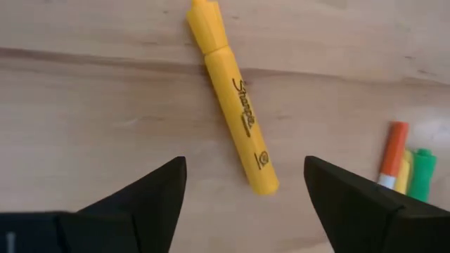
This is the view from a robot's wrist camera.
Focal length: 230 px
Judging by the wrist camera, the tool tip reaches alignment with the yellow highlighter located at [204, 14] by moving up.
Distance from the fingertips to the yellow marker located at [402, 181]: 7 in.
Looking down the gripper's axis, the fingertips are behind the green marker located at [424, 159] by 3 in.
